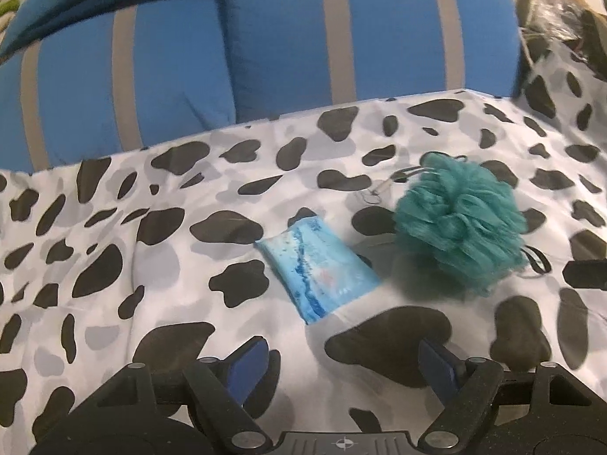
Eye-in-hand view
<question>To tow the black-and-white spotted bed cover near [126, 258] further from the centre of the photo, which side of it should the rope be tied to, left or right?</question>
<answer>Left.</answer>
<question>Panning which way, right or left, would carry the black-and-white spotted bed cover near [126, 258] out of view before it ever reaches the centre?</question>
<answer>Right.</answer>
